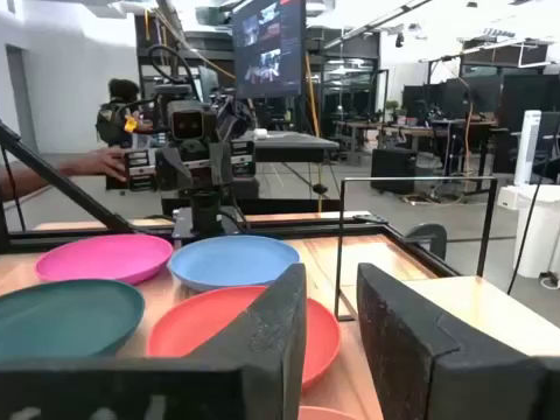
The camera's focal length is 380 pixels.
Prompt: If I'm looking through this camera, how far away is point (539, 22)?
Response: About 171.2 in.

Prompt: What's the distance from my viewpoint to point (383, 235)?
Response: About 30.9 in.

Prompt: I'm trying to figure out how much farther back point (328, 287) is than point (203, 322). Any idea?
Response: About 4.3 in.

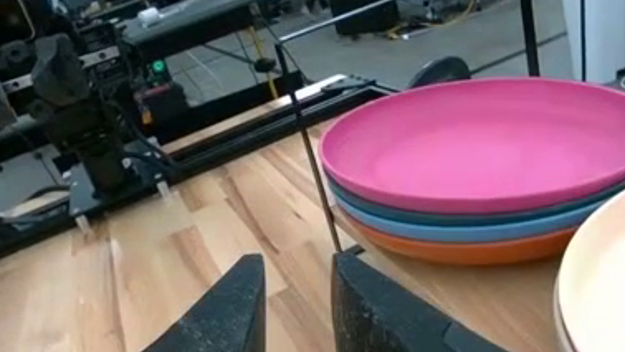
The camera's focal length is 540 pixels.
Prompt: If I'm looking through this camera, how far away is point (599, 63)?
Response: About 95.8 in.

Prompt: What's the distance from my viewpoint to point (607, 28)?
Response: About 93.3 in.

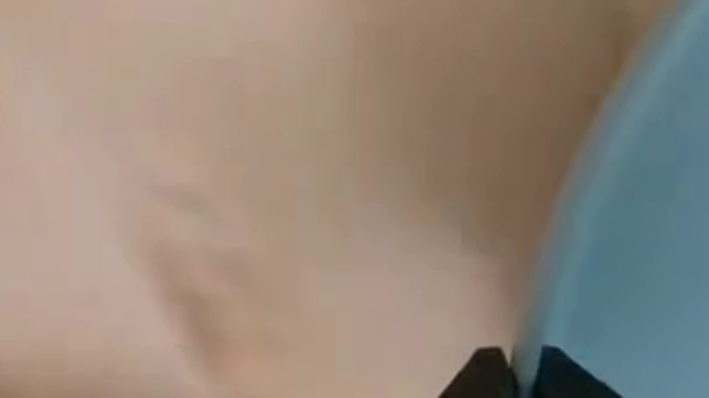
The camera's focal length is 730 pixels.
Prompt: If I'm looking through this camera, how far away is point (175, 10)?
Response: About 5.2 in.

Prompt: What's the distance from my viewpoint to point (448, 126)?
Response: About 5.3 in.

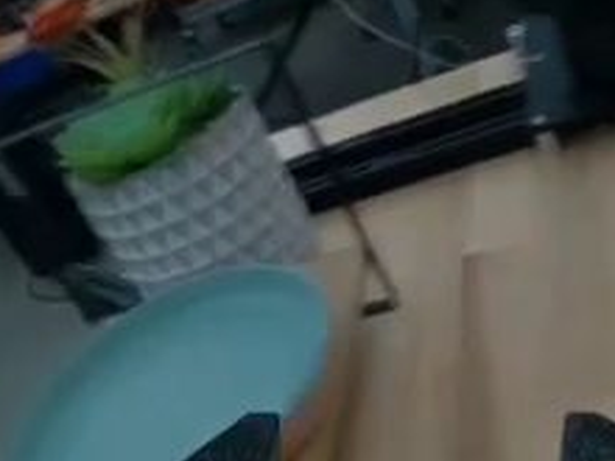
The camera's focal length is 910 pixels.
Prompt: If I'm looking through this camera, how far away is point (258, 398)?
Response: About 18.0 in.

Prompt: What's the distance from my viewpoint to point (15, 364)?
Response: About 116.6 in.

